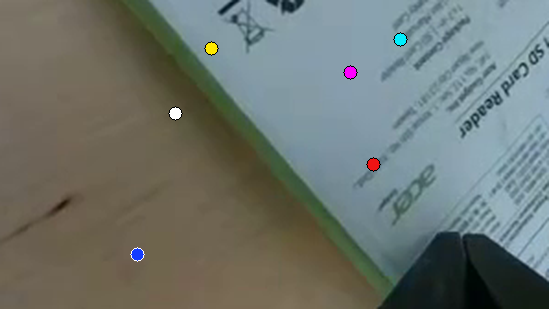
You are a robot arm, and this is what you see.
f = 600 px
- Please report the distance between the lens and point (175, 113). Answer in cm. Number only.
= 10.0
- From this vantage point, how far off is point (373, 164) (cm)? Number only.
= 9.5
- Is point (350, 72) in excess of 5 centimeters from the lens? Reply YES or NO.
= YES.
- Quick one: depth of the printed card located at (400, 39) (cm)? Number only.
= 9.6
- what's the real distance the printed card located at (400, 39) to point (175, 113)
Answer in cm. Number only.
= 3.8
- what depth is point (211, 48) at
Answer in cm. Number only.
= 8.4
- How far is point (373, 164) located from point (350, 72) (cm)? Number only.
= 1.5
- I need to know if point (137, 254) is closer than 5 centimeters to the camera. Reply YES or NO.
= NO.
